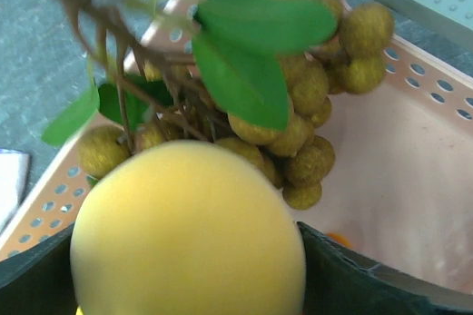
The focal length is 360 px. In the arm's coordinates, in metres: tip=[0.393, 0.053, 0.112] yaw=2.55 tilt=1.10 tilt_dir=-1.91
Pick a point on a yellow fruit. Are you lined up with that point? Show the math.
Yellow fruit: pixel (189, 270)
Going straight down, the gripper lands at: (188, 226)
Error right in the image: about 0.022 m
Error up in the image: about -0.014 m
Image right, in the arm's axes = (cos(yaw), sin(yaw)) = (cos(2.55), sin(2.55)) = (-0.830, 0.558)
Image up, in the arm's axes = (-sin(yaw), cos(yaw)) = (-0.558, -0.830)
Move = error right * image right + error up * image up = 0.022 * (-0.830, 0.558) + (-0.014) * (-0.558, -0.830) = (-0.010, 0.024) m
Target = tip + move = (0.393, 0.053) + (-0.010, 0.024) = (0.383, 0.077) m
Distance to move = sqrt((-0.010)^2 + 0.024^2) = 0.026 m
Lined up (within 0.02 m)? 0.026 >= 0.02, so no
